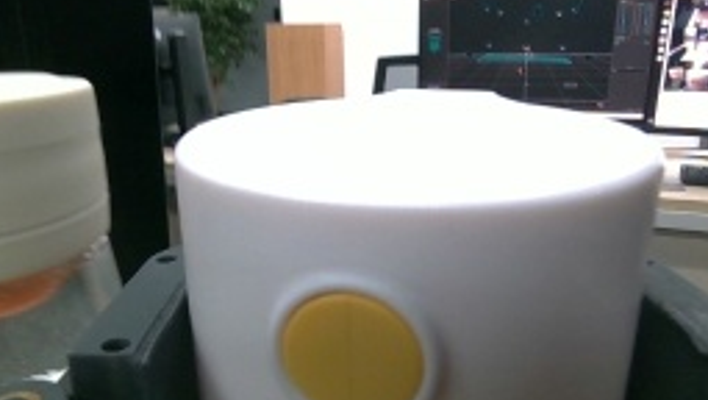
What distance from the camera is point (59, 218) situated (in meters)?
0.150

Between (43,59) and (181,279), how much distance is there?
1.516 meters

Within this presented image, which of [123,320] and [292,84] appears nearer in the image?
[123,320]

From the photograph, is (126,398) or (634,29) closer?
(126,398)

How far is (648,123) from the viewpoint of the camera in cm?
154.0

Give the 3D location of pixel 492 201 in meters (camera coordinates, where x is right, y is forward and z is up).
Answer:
(0.012, 0.055, 0.000)

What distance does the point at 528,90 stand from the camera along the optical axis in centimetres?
164.2

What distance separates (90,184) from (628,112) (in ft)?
5.315

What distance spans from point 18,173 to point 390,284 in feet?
0.394

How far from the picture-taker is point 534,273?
2.24 inches

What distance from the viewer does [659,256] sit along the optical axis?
4.384 ft

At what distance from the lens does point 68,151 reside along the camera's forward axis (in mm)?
154

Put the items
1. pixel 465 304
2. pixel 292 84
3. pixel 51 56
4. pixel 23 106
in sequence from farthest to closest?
pixel 292 84 > pixel 51 56 > pixel 23 106 > pixel 465 304

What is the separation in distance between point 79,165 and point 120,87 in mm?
1315

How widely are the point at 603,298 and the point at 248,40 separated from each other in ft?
14.512

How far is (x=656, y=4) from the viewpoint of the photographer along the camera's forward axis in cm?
148.8

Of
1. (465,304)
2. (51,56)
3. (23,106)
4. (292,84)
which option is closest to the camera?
(465,304)

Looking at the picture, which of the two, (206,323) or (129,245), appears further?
(129,245)

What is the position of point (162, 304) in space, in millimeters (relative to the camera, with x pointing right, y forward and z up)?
(-26, 79, -14)

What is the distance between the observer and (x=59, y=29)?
1376 mm

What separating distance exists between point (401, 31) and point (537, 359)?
11.899 feet

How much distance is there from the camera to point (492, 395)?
0.194 feet

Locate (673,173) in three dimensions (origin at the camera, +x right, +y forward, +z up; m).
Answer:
(0.772, 1.484, 0.061)
